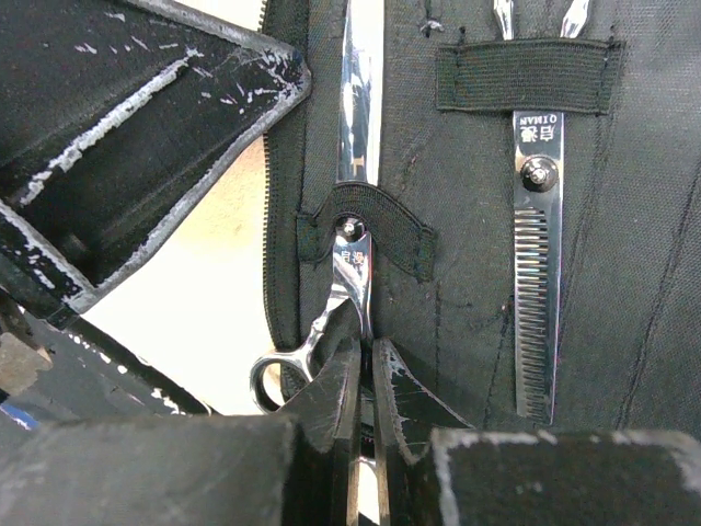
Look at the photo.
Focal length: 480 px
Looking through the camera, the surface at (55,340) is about 21 cm away.
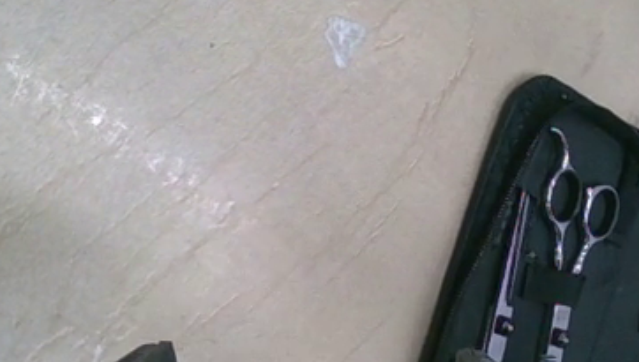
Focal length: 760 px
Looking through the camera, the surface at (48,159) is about 23 cm away.
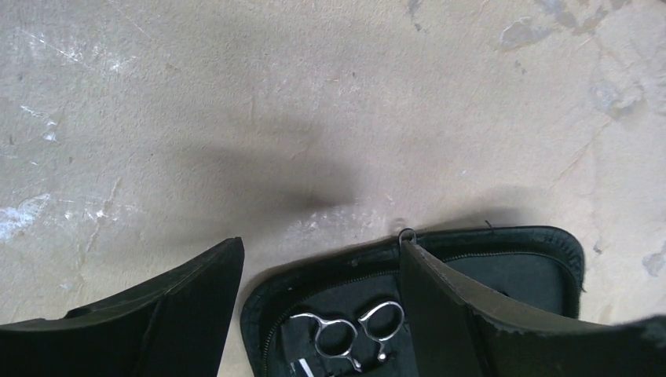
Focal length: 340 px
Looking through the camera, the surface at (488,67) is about 17 cm away.
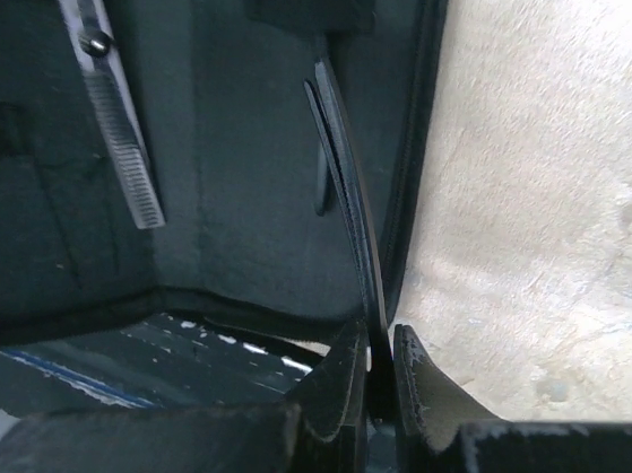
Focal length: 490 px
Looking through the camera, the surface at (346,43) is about 16 cm away.
